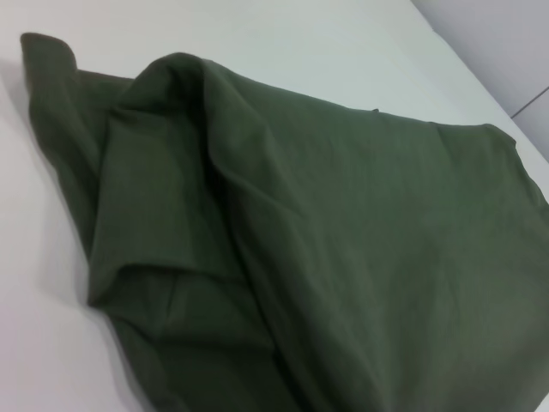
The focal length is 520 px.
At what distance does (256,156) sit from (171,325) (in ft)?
0.291

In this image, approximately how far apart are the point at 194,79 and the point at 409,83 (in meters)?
0.460

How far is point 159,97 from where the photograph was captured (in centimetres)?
25.0

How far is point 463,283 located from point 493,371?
0.062 m

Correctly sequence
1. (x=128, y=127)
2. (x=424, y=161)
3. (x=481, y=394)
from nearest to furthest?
(x=128, y=127), (x=481, y=394), (x=424, y=161)

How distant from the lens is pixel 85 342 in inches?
7.43

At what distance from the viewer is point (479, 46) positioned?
97.3 centimetres

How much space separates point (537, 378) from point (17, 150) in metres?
0.356

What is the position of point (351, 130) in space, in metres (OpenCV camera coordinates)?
(0.060, -0.058, 0.380)

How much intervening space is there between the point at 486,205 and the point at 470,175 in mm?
33

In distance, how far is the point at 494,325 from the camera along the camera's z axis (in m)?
0.362

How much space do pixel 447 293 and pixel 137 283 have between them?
0.222m

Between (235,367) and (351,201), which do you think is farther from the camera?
(351,201)

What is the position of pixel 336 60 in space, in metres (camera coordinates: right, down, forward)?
(0.069, -0.153, 0.536)

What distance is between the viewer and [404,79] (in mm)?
648

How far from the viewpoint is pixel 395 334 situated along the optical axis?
28.9cm

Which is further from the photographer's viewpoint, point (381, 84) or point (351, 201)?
point (381, 84)

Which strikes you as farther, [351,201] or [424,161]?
[424,161]

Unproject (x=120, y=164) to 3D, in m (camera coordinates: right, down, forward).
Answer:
(-0.065, -0.020, 0.229)

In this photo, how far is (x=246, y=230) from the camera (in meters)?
0.237

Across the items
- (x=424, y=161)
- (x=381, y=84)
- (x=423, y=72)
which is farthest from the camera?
(x=423, y=72)

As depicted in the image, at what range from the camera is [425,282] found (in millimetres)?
339

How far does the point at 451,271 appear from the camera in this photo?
14.45 inches
